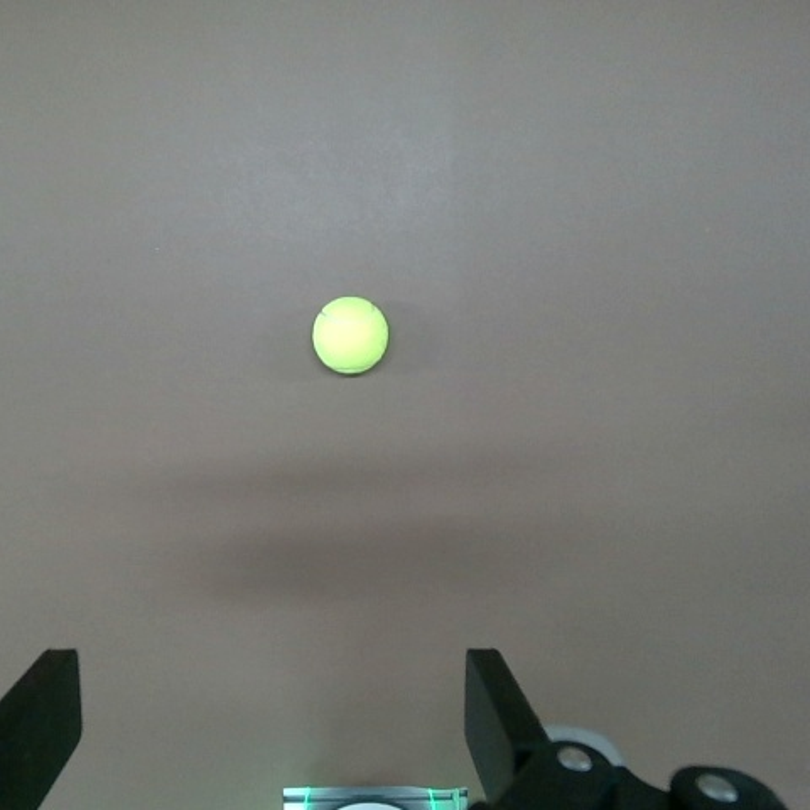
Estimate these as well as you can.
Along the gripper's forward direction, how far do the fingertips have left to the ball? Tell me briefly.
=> Still 15.9 inches.
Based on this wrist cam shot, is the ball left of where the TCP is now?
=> No.
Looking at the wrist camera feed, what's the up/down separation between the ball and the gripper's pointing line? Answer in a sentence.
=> I'd say 3.6 inches up.
